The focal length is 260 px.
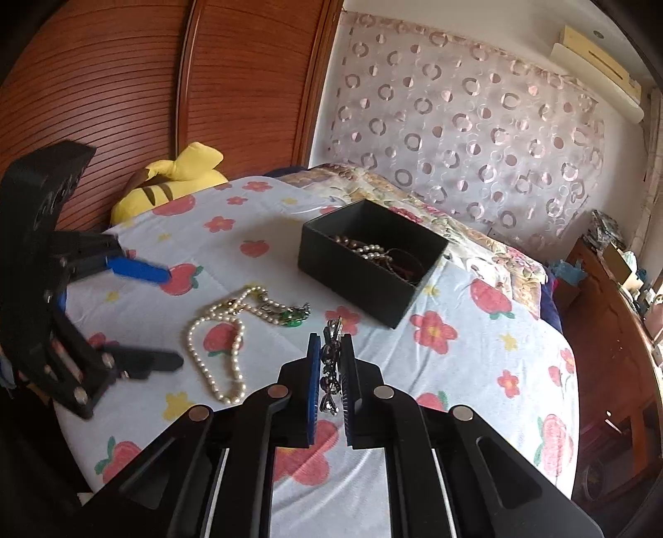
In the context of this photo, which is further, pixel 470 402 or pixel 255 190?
pixel 255 190

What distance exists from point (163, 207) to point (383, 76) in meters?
2.06

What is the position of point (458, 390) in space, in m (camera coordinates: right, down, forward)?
(0.118, 0.102, 0.198)

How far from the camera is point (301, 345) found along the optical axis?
0.21m

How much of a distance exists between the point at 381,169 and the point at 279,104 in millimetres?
1242

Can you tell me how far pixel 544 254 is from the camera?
5.054 feet

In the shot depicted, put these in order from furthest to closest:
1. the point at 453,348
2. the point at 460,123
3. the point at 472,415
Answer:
the point at 460,123
the point at 453,348
the point at 472,415

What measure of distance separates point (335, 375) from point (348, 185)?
1.21 metres

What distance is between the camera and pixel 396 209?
1.17 metres

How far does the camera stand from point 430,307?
0.909 ft

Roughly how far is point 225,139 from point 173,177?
15.14 inches

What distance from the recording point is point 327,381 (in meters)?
0.10

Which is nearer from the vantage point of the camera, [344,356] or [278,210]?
[344,356]

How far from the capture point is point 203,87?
2.031ft

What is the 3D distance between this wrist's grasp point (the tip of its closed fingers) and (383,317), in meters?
0.12

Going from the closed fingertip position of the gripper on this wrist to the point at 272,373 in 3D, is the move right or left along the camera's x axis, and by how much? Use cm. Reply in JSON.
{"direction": "left", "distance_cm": 4.6}

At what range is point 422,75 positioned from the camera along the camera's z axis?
1404mm

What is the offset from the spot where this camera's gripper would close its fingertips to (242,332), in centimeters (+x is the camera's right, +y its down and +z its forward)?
(-7.6, 0.9, 7.7)

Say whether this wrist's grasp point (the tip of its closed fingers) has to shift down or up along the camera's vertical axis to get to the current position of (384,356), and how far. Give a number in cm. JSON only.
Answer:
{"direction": "down", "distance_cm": 3.2}

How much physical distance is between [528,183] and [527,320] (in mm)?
1815

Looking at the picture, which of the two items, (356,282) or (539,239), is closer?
(356,282)

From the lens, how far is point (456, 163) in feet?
5.45

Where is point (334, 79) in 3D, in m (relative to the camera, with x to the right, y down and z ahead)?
(0.038, -1.764, 1.743)

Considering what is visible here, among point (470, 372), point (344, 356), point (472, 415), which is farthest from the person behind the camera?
point (470, 372)

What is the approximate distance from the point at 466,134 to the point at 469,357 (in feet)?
6.37

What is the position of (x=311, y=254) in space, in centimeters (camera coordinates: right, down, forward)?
(-1.9, -2.5, 26.2)

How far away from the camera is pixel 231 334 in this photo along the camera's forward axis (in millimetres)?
205
